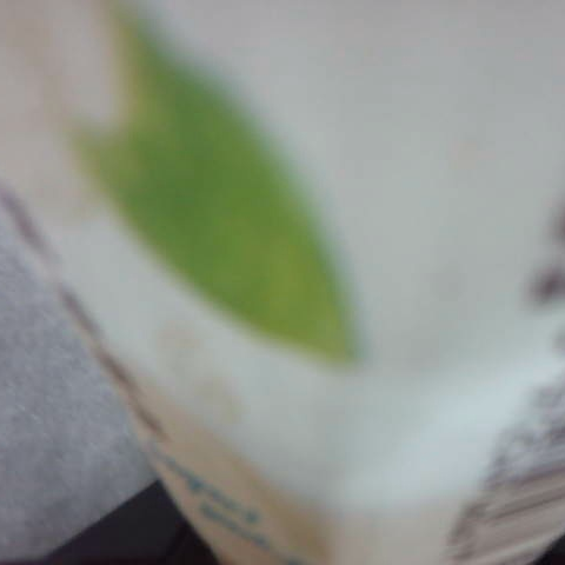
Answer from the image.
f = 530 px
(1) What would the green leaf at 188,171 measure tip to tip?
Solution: roughly 25 mm
